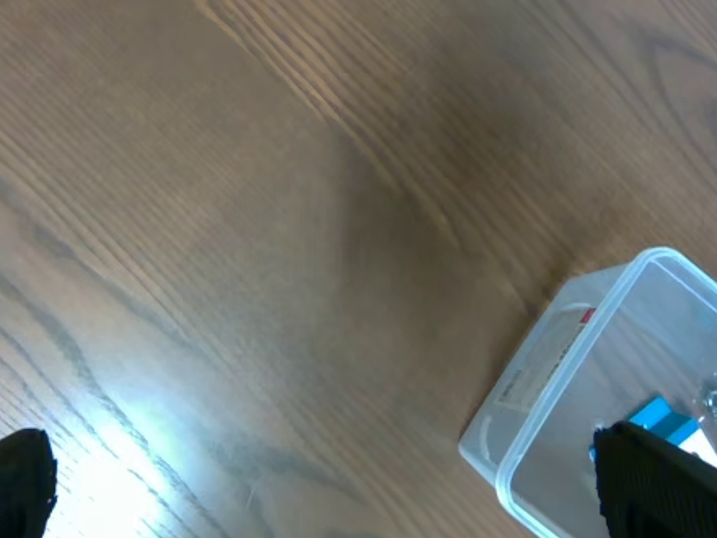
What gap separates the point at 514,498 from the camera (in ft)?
0.98

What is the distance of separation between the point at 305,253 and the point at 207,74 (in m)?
0.15

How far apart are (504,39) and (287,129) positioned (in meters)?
0.20

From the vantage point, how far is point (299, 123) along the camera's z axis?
39.2cm

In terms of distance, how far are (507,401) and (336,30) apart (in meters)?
0.30

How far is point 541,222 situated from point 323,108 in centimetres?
19.1

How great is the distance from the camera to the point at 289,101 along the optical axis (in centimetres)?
39.2

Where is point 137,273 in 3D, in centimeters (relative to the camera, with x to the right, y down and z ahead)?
(-15.2, 0.3, 36.0)

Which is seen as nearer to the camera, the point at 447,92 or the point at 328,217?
the point at 328,217

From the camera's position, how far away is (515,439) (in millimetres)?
296

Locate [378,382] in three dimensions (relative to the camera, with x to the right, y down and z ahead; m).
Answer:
(0.014, 0.081, 0.382)

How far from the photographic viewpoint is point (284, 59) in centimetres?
39.5

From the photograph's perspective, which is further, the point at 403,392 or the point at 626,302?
the point at 626,302

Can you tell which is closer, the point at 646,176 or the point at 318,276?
the point at 318,276

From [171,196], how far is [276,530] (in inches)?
9.51

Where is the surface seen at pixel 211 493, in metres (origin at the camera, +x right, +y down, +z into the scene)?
(-0.099, 0.151, 0.354)

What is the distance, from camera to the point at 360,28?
409 millimetres

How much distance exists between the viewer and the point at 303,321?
1.237 feet

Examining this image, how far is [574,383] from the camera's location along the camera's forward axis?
40.8 centimetres

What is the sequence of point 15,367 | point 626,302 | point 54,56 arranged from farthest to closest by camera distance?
point 626,302, point 54,56, point 15,367

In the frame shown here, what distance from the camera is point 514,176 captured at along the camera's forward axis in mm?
419

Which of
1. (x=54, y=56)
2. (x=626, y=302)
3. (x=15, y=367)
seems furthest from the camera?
(x=626, y=302)

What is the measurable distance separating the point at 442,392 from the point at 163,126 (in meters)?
0.28
